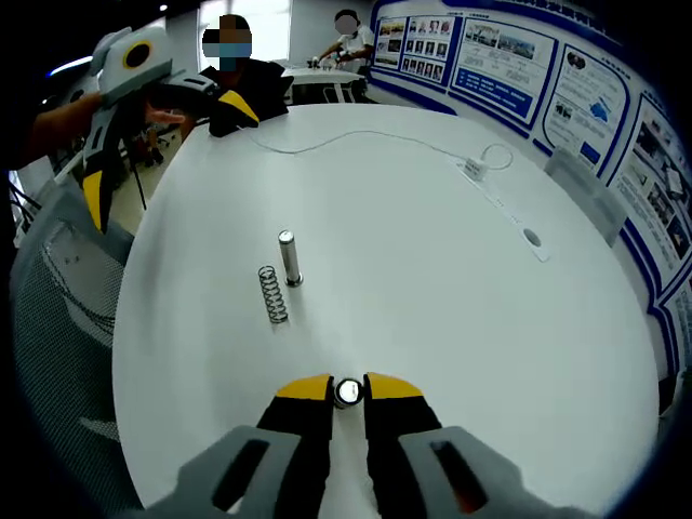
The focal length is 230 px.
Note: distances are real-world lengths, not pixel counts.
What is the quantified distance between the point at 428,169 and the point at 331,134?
21.6 centimetres

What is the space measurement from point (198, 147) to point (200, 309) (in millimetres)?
435

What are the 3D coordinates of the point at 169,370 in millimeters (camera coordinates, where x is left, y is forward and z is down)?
(155, 134, 88)

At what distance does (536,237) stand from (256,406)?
0.452m

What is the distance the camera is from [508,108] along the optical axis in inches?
53.80

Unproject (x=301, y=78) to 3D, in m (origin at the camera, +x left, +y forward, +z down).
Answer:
(0.428, 1.451, -1.655)

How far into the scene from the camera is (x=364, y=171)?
13.08 inches

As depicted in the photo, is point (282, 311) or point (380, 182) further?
point (380, 182)

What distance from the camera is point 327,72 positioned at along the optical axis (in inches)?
61.86

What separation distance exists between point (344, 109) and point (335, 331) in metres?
0.661

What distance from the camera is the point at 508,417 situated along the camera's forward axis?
5.27 inches

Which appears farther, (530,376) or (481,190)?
(481,190)

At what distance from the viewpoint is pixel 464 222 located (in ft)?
0.929

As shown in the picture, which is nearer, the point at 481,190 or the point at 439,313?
the point at 439,313

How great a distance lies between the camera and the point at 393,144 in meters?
0.419

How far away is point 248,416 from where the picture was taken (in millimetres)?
128

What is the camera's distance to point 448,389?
0.504 feet

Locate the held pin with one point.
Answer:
[347, 393]
